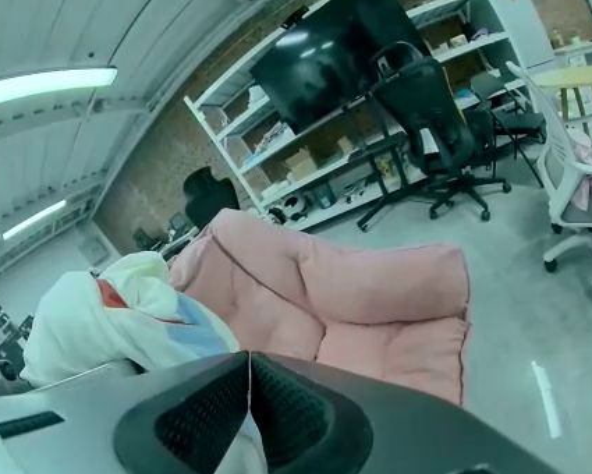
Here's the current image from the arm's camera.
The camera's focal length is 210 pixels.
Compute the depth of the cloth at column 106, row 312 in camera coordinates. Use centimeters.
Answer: I'd estimate 9.5 cm.
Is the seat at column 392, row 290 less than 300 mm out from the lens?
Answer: No
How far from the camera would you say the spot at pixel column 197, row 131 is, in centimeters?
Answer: About 257.1 cm.
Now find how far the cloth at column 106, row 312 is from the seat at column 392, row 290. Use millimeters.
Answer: Roughly 499 mm.
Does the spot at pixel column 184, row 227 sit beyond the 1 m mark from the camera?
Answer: Yes
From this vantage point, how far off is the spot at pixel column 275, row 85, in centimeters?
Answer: 158.5 cm from the camera.
